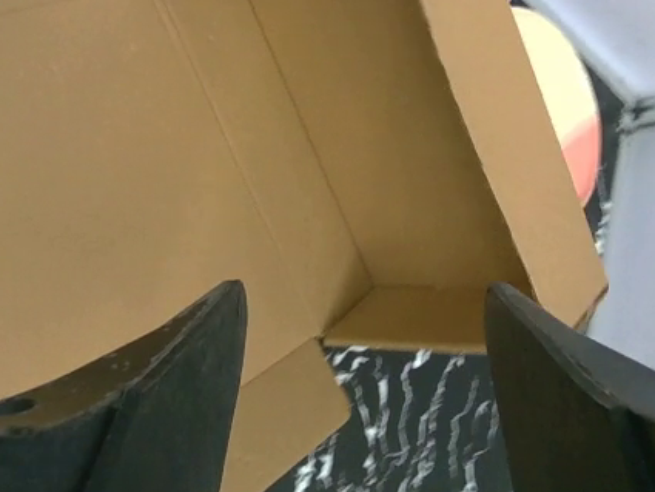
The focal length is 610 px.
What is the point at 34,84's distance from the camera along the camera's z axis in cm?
33.0

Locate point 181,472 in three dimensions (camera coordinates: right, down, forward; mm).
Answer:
(-24, 37, 102)

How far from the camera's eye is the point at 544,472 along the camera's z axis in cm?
9.8

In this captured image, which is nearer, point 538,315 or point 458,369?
point 538,315

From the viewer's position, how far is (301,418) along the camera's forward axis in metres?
0.41

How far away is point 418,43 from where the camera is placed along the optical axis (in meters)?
0.32

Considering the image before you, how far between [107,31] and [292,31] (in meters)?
0.11

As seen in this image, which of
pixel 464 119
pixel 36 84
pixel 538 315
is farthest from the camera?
pixel 36 84

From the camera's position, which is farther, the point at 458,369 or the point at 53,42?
the point at 458,369

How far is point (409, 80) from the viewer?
335 mm

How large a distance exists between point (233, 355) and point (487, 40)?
7.60 inches

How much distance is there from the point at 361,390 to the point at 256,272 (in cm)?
12.0

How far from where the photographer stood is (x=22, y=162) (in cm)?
32.6

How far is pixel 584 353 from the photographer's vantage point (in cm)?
9.3

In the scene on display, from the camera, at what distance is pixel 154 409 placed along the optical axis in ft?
0.30

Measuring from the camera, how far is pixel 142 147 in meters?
0.36

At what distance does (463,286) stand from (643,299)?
13.85 inches

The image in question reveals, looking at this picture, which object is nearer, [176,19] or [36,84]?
[36,84]

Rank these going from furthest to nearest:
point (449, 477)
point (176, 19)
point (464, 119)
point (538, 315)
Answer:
point (449, 477), point (176, 19), point (464, 119), point (538, 315)

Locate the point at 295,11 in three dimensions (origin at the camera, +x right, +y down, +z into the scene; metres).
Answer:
(-0.020, -0.147, 0.374)

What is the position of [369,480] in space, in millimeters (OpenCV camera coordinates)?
(30, 168, 440)

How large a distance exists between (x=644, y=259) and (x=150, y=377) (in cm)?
66.7

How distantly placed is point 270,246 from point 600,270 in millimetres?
205
